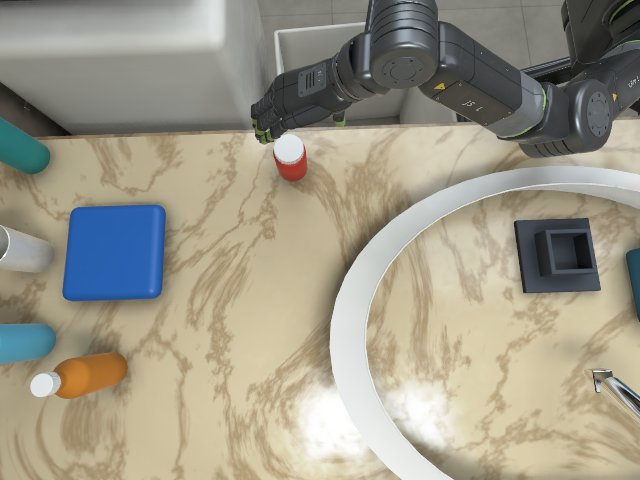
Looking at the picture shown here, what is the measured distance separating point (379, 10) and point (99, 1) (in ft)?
2.158

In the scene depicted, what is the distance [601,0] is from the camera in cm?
73.0

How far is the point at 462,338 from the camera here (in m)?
0.666

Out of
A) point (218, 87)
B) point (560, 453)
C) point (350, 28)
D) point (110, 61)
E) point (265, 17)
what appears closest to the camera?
point (560, 453)

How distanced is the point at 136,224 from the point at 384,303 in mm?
456

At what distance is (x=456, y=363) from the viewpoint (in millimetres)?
657

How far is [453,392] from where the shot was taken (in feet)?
2.126

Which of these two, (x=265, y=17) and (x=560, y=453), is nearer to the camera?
(x=560, y=453)

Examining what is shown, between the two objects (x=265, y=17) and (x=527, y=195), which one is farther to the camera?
(x=265, y=17)

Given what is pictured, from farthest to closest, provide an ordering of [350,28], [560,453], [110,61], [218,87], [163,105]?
1. [350,28]
2. [163,105]
3. [218,87]
4. [110,61]
5. [560,453]

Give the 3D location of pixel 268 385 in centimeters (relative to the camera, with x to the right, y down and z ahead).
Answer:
(-8.7, 24.6, 65.4)

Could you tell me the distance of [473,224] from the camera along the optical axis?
0.706 m

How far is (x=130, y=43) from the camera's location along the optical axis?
0.743 metres

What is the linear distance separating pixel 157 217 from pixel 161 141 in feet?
0.540

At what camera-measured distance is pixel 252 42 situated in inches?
42.53

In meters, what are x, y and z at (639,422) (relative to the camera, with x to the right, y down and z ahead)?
(0.379, 0.217, 0.459)

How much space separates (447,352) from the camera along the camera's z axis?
0.661 meters

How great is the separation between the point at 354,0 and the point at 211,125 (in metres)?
1.261

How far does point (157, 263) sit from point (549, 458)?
2.377 feet

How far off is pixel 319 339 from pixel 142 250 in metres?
0.342

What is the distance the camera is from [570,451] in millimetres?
628

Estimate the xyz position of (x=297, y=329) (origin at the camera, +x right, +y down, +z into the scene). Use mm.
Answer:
(-39, 155, 672)

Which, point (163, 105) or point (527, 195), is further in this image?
point (163, 105)
